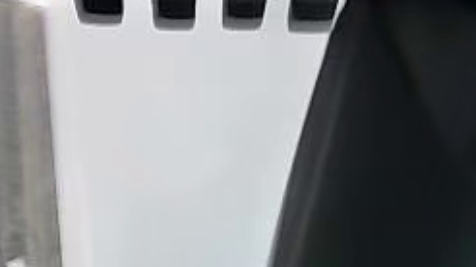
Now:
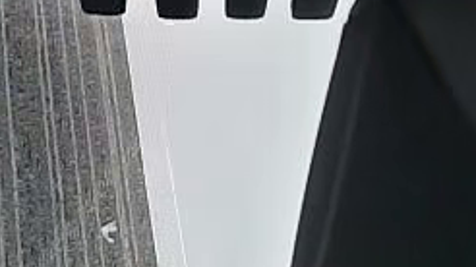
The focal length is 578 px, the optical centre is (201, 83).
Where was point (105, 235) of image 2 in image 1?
out of view
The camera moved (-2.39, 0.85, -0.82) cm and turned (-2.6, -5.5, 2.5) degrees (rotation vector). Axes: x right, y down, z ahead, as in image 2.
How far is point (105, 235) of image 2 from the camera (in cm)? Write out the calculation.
In image 1: out of view, so can't triangulate
Depth by eye: about 62.5 cm
